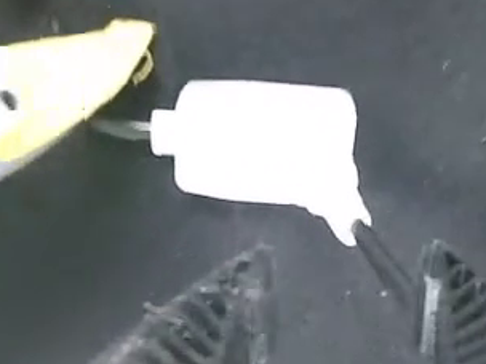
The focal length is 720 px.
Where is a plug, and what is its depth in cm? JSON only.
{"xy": [258, 139], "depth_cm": 19.9}
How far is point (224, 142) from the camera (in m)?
0.20
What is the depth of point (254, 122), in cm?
19.9
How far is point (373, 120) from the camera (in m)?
0.22
